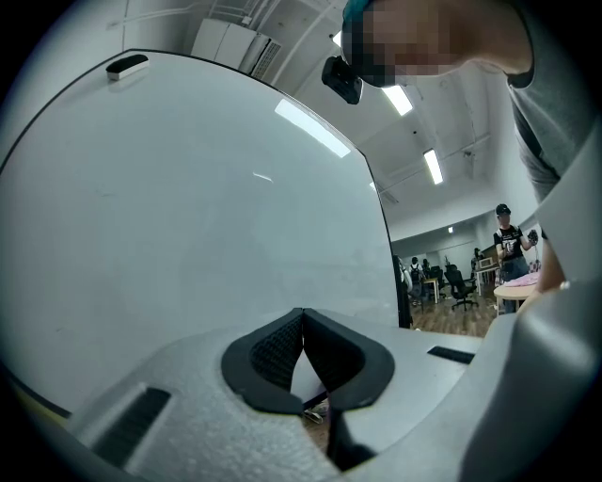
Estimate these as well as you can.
Which lies at the greater depth: pixel column 384, row 141 or pixel column 188, row 162?
Answer: pixel column 384, row 141
Report the depth value at pixel column 388, row 148. Answer in m. No need to be exact.
Answer: 2.3 m
Please give distance of pixel column 389, row 208 from pixel column 328, row 154. Answer in m. No need to be exact.
Answer: 5.0 m
Which lies at a shorter distance from the camera: pixel column 423, row 320 or pixel column 298, row 149?
Answer: pixel column 298, row 149
So is pixel column 389, row 208 further from the camera than 9.8 m, would you say? Reply YES or NO.
Answer: NO
Depth to pixel column 328, row 154, please. Answer in m. No need to be exact.
Answer: 0.4 m
Pixel column 384, row 141 from pixel column 298, row 149, distance? Answer in m. No need to be exact.
Answer: 2.9 m
